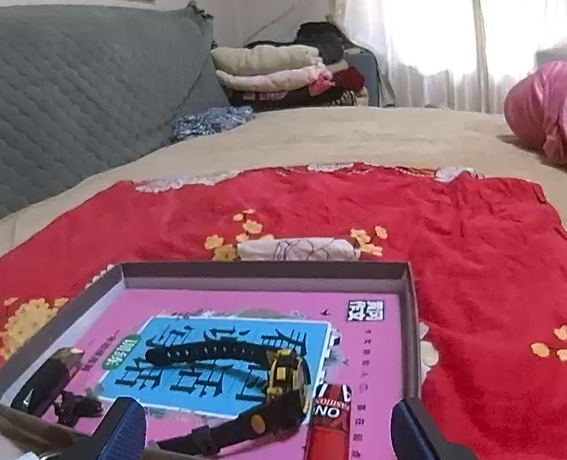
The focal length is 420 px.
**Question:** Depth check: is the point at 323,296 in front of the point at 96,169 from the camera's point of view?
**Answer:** yes

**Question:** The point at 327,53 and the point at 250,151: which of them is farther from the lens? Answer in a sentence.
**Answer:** Checking the point at 327,53 against the point at 250,151, the farther from the camera turns out to be the point at 327,53.

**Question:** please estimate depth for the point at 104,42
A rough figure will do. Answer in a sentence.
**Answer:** The estimated depth of the point at 104,42 from the camera is 1206 mm.

